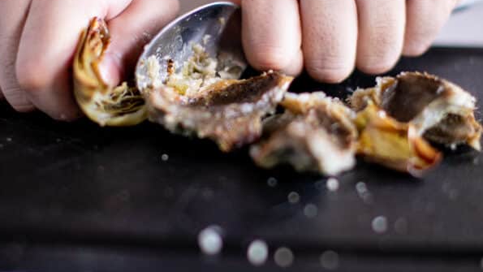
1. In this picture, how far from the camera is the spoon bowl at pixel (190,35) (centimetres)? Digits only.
40.0
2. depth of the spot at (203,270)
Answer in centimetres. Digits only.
33.0
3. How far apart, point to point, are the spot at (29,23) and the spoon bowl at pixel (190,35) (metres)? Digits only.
0.064
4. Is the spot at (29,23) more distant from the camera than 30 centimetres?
Yes.
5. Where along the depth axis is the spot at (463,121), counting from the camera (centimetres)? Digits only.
36.9
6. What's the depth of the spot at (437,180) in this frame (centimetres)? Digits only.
35.5
